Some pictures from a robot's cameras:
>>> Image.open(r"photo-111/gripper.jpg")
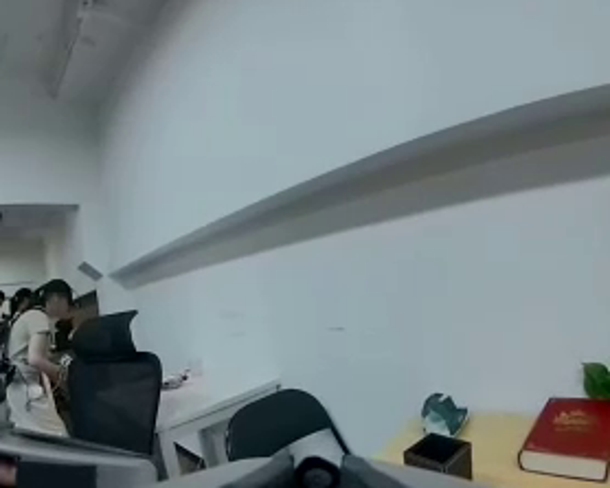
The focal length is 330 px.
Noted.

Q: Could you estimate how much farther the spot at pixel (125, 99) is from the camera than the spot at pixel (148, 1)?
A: 1.5 feet
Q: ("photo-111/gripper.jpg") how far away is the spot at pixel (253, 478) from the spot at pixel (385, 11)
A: 3.7 feet
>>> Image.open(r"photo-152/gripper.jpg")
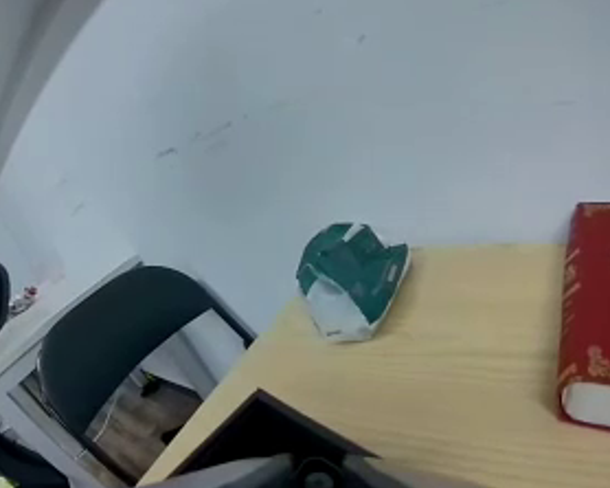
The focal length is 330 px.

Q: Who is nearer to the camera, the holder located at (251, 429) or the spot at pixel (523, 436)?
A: The holder located at (251, 429)
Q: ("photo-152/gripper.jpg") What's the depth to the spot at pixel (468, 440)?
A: 0.7 feet
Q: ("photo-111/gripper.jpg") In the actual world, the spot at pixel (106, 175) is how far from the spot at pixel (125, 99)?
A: 2.3 feet
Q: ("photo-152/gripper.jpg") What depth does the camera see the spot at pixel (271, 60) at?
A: 1.5 feet
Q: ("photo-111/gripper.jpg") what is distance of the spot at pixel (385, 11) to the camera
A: 2.9 feet
